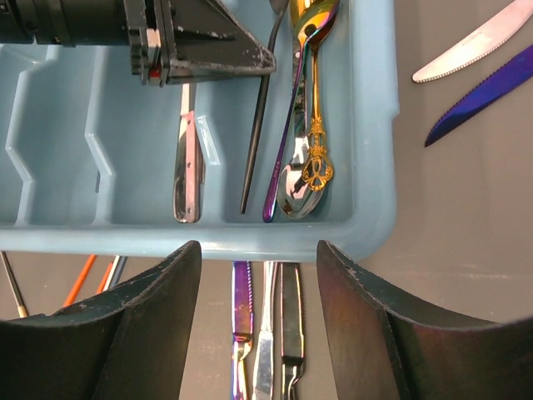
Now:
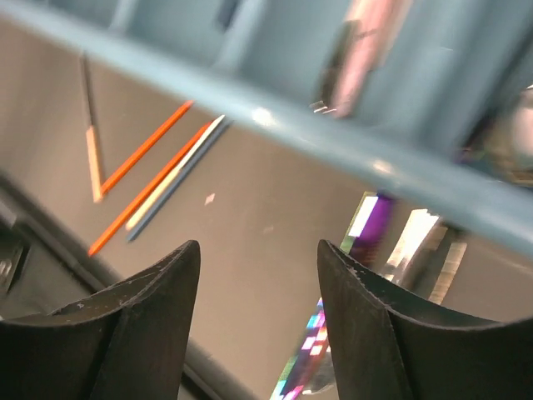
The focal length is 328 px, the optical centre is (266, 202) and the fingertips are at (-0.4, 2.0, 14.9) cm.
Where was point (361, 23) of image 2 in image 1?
[186, 157]
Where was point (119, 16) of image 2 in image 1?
[21, 214]
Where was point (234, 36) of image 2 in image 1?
[100, 197]
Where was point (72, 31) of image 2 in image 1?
out of view
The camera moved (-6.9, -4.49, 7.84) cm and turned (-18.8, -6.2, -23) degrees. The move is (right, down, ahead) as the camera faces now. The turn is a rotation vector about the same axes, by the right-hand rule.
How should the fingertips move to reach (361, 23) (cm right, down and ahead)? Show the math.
Same point in image 1: (186, 157)
Lens distortion: small
Corrected for the turn = (186, 157) rotated by (18.8, 6.2, 23) degrees = (264, 18)
Disparity in x = 264 − 361 = -97 px
Pixels from centre = 264 − 266 = -2 px
Depth = (focal length × move right − pixels from centre × move ahead) ÷ disparity = (328 × (-6.9) − (-2) × 7.84) ÷ (-97) = (-2263.2 − (-15.68)) ÷ (-97) = -2247.52 ÷ (-97) = 23.2 cm
Right of the camera ≈ 6.8 cm
Down from the camera ≈ -12.9 cm
Offset = (right, down, depth) − fingertips = (6.8, -12.9, 23.2) − (-0.4, 2.0, 14.9) = (7.2, -14.9, 8.3) cm
If I closed now, would that point be between the fingertips? no
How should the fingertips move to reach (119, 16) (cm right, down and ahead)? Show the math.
Same point in image 1: (21, 214)
Lens distortion: small, but the point shifts too little to triangulate reliably
Estimated depth ≈ 26.7 cm
Right of the camera ≈ -12.2 cm
Down from the camera ≈ -15.4 cm
Offset = (right, down, depth) − fingertips = (-12.2, -15.4, 26.7) − (-0.4, 2.0, 14.9) = (-11.8, -17.4, 11.8) cm
If I closed now, would that point be between the fingertips? no
